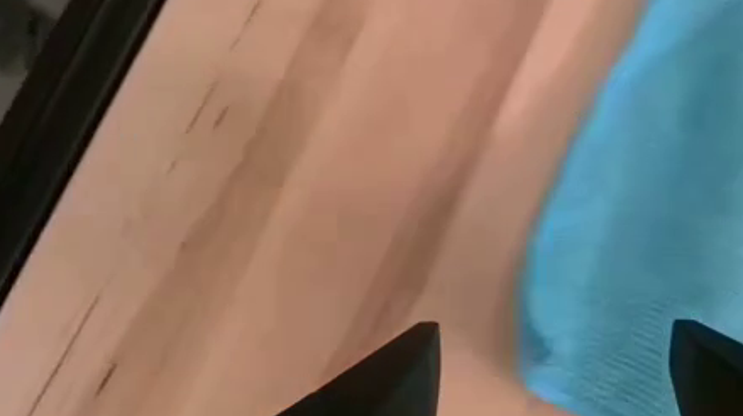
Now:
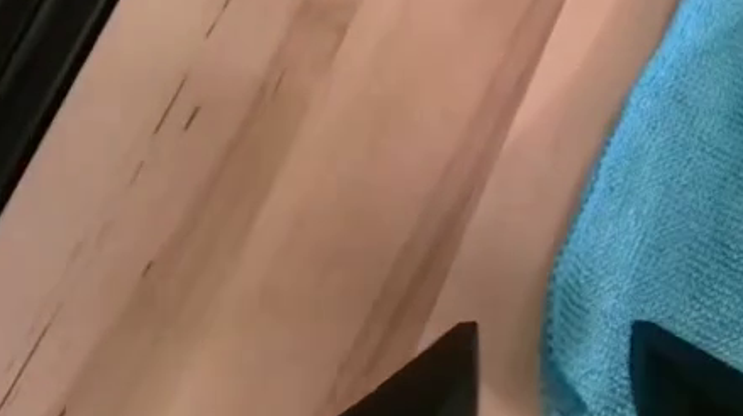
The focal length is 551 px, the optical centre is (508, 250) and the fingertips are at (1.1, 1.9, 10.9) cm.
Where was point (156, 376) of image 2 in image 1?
[189, 340]
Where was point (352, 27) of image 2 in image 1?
[359, 39]
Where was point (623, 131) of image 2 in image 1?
[592, 127]
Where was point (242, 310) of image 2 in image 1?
[262, 284]
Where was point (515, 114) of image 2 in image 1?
[498, 113]
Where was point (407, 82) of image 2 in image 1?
[405, 86]
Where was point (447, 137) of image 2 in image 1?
[438, 135]
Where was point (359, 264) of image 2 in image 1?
[362, 245]
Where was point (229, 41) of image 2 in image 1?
[250, 53]
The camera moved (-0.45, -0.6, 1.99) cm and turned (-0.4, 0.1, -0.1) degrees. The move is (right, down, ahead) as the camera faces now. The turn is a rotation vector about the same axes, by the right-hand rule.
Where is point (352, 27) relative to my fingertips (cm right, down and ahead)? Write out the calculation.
Match in image 1: (359, 39)
Lens distortion: small
With the camera's turn undone = (359, 39) rotated by (0.4, -0.1, 0.1) degrees = (358, 34)
Shift in y = 34 - 27 = 7 px, too small to triangulate
Depth ≈ 12.5 cm
Right of the camera = (x - centre x) × depth / focal length = (352 - 508) × 12.5 / 551 = -3.5 cm
Down from the camera = (y - centre y) × depth / focal length = (27 - 250) × 12.5 / 551 = -5.1 cm
Offset = (right, down, depth) - fingertips = (-3.5, -5.1, 12.5) - (1.1, 1.9, 10.9) = (-4.6, -7.0, 1.6) cm
Is that point where the fingertips would close? no
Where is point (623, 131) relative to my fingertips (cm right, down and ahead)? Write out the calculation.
Match in image 1: (592, 127)
Lens distortion: small
With the camera's turn undone = (592, 127) rotated by (0.4, -0.1, 0.1) degrees = (591, 123)
Shift in x = 591 - 623 = -32 px
Pixels from centre = 591 - 508 = 83 px
Depth = (focal length × move right - pixels from centre × move ahead) / shift = (551 × (-0.45) - 83 × 1.99) / (-32) = (-247.95 - 165.17) / (-32) = -413.12 / (-32) = 12.9 cm
Right of the camera = (x - centre x) × depth / focal length = (623 - 508) × 12.9 / 551 = 2.7 cm
Down from the camera = (y - centre y) × depth / focal length = (131 - 250) × 12.9 / 551 = -2.8 cm
Offset = (right, down, depth) - fingertips = (2.7, -2.8, 12.9) - (1.1, 1.9, 10.9) = (1.6, -4.7, 2.0) cm
Is that point where the fingertips would close? no
